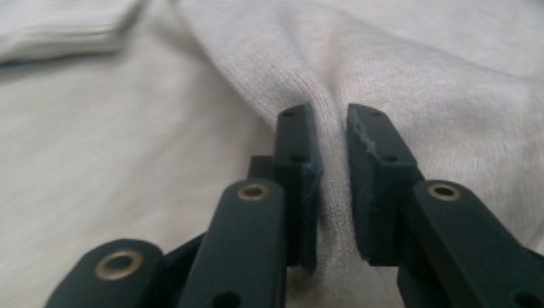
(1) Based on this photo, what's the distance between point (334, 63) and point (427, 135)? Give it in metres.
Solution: ~0.046 m
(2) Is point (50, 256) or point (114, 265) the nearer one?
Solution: point (114, 265)
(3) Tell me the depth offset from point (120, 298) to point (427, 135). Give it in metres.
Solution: ~0.072 m
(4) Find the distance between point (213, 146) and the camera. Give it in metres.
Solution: ~0.172 m
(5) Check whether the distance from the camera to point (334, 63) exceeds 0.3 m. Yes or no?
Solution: no
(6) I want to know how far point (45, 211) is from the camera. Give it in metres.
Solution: ~0.159 m
